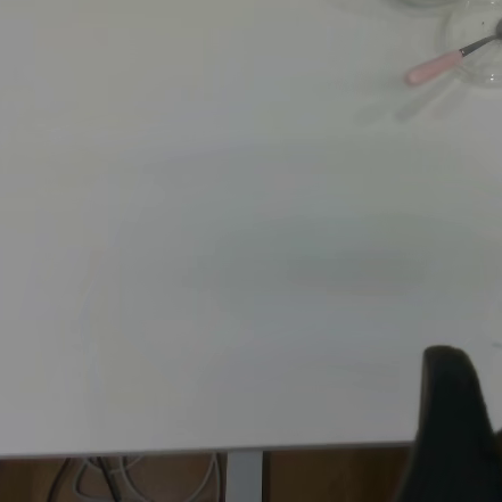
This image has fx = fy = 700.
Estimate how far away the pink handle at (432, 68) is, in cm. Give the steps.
Real size ≈ 5.2 cm
Opposite edges: (407, 81), (462, 54)
Apparent size = √((462 − 407)² + (81 − 54)²) = 61 px
Distance = focal length × real size / apparent size = 700 × 5.2 / 61 = 59.7 cm
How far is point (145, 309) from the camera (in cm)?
48.8
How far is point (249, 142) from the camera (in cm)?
54.5
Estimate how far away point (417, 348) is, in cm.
47.1
